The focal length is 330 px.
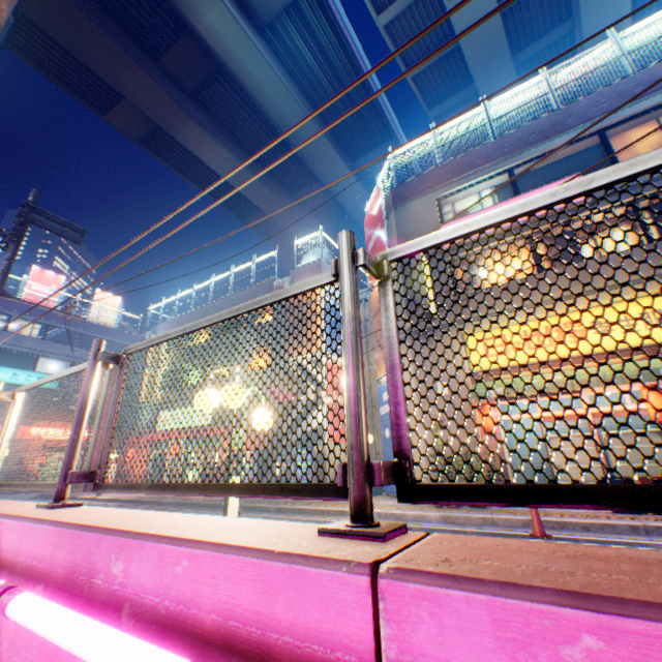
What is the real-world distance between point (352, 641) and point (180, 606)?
0.67 metres

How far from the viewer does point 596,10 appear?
17.5 meters

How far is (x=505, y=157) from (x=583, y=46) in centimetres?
1405

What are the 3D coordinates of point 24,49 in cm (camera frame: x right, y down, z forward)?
(-1940, -1783, 2094)

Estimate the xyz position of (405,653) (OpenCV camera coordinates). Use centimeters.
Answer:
(17, 71, 73)

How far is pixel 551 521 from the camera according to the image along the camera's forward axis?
23.7ft

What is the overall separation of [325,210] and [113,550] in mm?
35874

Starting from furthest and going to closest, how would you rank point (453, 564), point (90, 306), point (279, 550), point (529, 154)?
point (90, 306) > point (529, 154) > point (279, 550) > point (453, 564)

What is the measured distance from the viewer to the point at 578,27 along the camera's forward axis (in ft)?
60.2

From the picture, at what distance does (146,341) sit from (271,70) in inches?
963

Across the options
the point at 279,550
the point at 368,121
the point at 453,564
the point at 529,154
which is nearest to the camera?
the point at 453,564

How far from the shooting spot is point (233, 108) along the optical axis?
2434cm

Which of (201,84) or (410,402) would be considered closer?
(410,402)

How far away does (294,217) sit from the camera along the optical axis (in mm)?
33188

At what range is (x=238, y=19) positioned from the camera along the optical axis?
18.5 metres

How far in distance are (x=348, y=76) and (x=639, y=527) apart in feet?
90.0

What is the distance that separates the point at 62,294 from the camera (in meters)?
35.4

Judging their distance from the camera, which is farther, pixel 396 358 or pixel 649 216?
pixel 649 216

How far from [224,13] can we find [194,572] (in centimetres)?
2543

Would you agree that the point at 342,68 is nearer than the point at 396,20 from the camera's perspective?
No

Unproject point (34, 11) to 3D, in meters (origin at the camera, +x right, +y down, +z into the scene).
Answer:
(-15.95, -17.17, 17.81)

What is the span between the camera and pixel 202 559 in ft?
3.70

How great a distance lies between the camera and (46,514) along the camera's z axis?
2016mm
